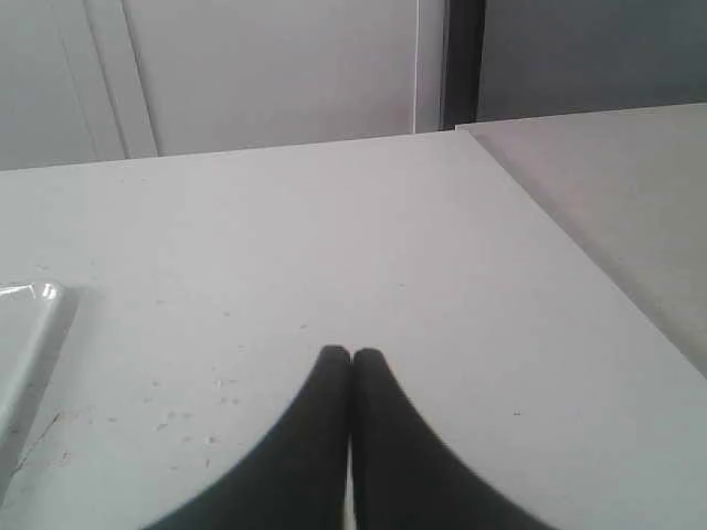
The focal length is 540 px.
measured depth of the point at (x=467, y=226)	535 mm
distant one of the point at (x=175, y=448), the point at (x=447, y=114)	the point at (x=447, y=114)
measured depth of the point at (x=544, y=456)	309 mm
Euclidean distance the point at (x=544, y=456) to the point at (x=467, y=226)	263 mm
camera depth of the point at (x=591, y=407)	334 mm
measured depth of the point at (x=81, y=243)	580 mm
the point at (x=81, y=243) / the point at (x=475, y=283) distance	410 mm
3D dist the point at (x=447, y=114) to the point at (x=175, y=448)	842 mm
